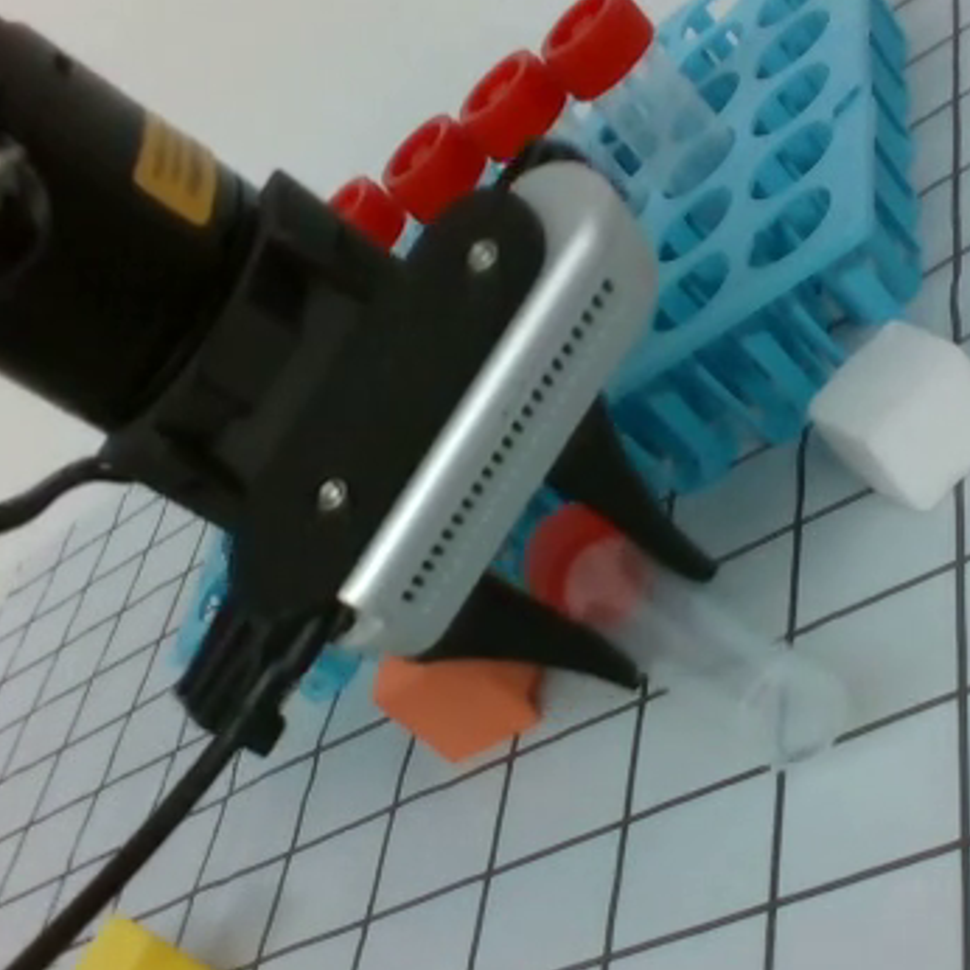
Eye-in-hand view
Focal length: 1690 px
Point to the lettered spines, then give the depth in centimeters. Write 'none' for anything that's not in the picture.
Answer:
none
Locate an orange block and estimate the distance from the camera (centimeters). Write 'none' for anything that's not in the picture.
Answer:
[461, 699], 45 cm
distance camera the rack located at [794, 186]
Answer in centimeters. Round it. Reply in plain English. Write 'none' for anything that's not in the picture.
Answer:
Roughly 44 cm from the viewpoint.
